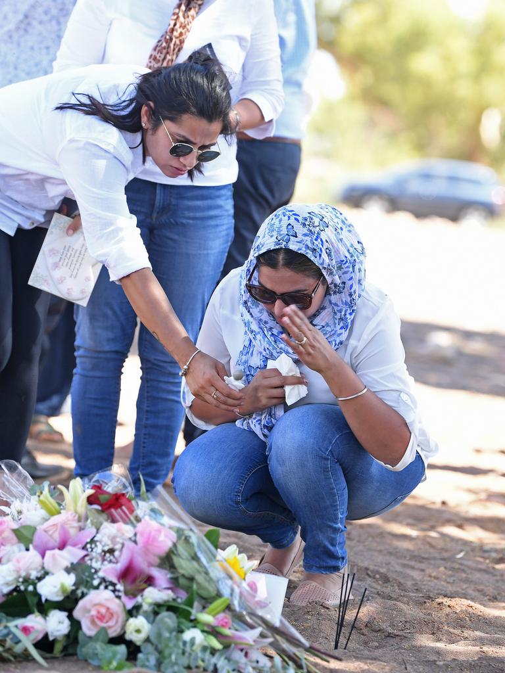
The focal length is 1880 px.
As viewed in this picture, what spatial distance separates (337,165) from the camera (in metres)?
70.8

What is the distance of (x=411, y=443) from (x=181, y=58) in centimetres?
165

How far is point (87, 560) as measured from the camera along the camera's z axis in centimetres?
425

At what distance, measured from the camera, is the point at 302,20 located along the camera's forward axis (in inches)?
322

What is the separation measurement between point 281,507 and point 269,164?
8.50 ft

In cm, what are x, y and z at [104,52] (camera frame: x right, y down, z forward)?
(-50, -96, 632)

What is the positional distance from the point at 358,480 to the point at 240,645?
1.59 m

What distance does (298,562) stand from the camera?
644cm

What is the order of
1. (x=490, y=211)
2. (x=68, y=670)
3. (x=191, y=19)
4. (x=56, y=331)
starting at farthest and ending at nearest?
(x=490, y=211)
(x=56, y=331)
(x=191, y=19)
(x=68, y=670)

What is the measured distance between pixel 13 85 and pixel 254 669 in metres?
2.29

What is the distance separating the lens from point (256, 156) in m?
8.11

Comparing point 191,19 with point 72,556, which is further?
point 191,19

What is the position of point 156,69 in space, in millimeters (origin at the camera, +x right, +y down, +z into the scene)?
(-284, -794, 5570)

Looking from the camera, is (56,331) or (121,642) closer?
(121,642)

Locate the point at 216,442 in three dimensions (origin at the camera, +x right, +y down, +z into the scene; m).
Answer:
(-0.11, 0.33, 5.83)

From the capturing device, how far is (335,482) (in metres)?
5.50

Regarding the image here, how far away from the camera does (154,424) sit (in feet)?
22.5

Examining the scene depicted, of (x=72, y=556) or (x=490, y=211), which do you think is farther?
(x=490, y=211)

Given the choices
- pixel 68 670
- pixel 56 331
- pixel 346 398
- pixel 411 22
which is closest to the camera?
pixel 68 670

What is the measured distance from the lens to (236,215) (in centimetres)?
827

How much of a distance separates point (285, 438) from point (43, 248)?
1087 mm

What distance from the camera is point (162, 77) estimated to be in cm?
542

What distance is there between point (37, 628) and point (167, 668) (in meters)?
0.32
